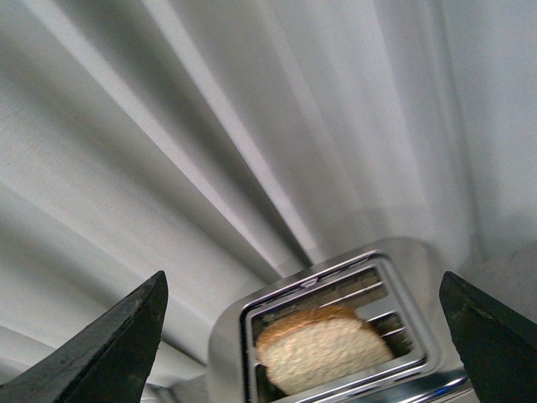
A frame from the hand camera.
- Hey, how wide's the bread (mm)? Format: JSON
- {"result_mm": 58}
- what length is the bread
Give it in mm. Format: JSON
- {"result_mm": 102}
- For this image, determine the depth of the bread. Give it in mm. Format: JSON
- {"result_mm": 274}
